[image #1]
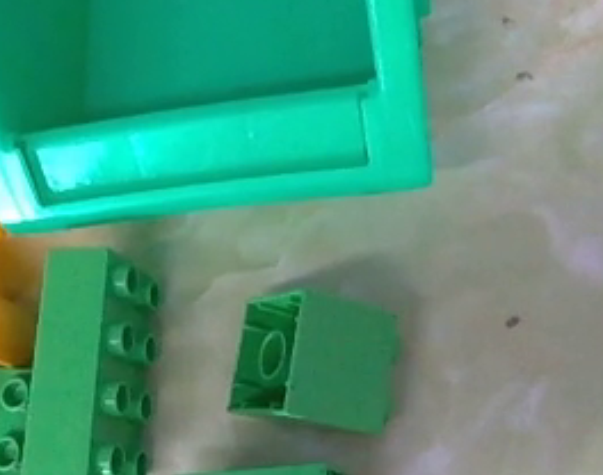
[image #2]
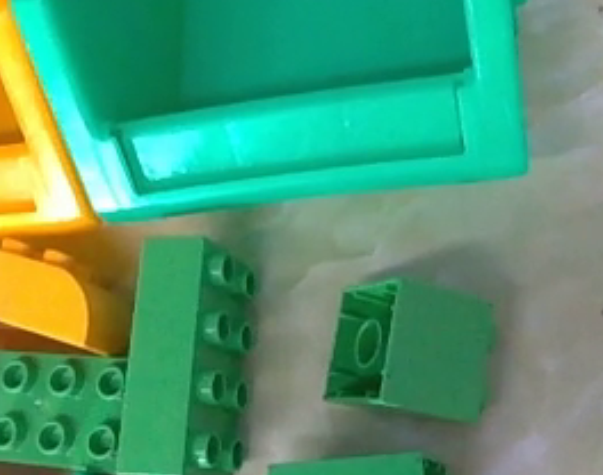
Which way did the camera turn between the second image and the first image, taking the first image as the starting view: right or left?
left
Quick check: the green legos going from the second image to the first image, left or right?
left
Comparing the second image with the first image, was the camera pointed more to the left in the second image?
yes
